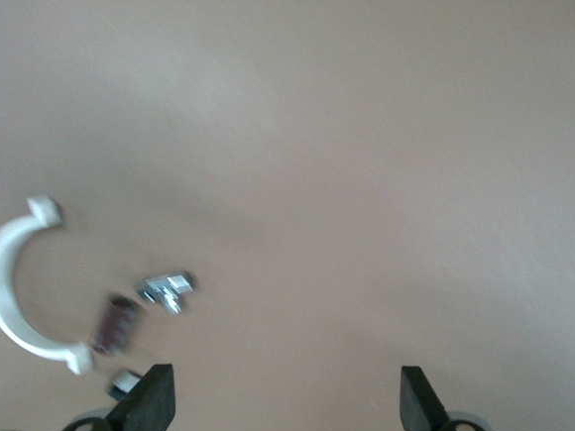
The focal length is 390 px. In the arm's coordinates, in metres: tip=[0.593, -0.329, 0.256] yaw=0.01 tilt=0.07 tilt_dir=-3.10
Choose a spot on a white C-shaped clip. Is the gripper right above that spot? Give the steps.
White C-shaped clip: at (9, 238)
Spot straight below the gripper: (318, 277)
Error right in the image ~ -0.345 m
Error up in the image ~ 0.049 m
Image right, in the arm's axes = (cos(yaw), sin(yaw)) = (cos(0.01), sin(0.01)) = (1.000, 0.010)
Image up, in the arm's axes = (-sin(yaw), cos(yaw)) = (-0.010, 1.000)
Move = error right * image right + error up * image up = -0.345 * (1.000, 0.010) + 0.049 * (-0.010, 1.000) = (-0.345, 0.046) m
Goal = tip + move = (0.593, -0.329) + (-0.345, 0.046) = (0.248, -0.283) m
Distance to move = sqrt((-0.345)**2 + 0.046**2) = 0.348 m
Lined up (within 0.02 m)? 0.348 >= 0.02, so no
